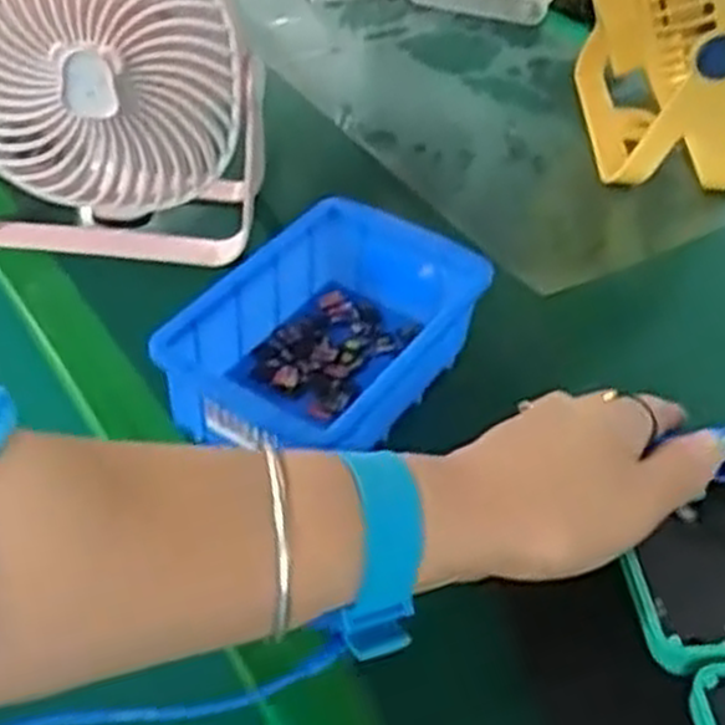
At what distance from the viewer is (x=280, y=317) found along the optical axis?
1.609ft

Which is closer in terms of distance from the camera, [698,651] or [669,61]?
[698,651]

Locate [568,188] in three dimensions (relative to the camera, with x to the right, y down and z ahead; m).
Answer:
(0.129, -0.109, 0.623)

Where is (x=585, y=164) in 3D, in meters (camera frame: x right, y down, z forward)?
(0.139, -0.124, 0.624)

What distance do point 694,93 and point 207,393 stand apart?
34.3 cm

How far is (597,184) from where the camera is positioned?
617 mm

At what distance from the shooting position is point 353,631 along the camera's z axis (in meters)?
0.32

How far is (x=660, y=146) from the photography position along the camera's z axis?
58.9 centimetres

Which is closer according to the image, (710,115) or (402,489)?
(402,489)

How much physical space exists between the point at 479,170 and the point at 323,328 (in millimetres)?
204

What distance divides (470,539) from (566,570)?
1.65 inches

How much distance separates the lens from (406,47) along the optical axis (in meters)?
0.74

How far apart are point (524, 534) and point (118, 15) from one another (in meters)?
0.30

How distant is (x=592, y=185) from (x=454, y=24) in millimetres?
224

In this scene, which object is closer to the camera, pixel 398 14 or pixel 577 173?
pixel 577 173

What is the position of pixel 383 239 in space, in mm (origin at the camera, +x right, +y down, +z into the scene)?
(10, -62, 494)

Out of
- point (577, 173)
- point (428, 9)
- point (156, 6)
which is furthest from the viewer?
point (428, 9)

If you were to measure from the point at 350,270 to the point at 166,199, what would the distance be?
0.11 metres

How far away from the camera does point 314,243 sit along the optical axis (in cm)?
48.7

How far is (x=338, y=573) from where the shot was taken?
0.32 meters

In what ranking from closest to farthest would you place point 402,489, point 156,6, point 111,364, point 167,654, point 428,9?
point 167,654
point 402,489
point 156,6
point 111,364
point 428,9

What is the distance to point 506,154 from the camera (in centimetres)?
62.6

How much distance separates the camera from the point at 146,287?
533mm
